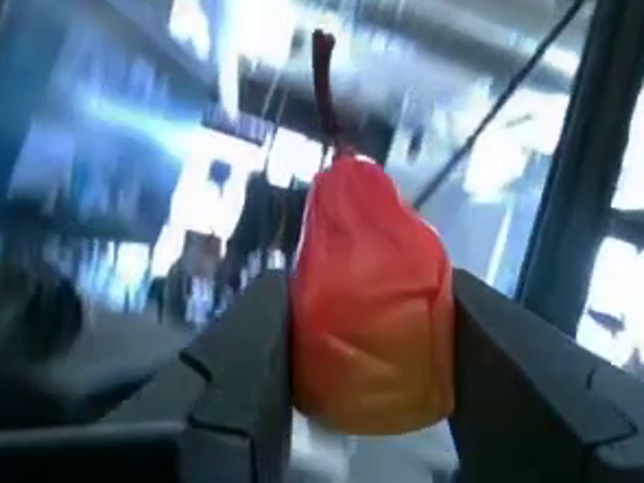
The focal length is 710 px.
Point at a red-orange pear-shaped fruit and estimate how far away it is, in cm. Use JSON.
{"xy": [367, 296], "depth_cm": 8.7}
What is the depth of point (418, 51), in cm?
432.9
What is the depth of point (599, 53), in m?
0.461
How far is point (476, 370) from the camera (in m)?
0.085
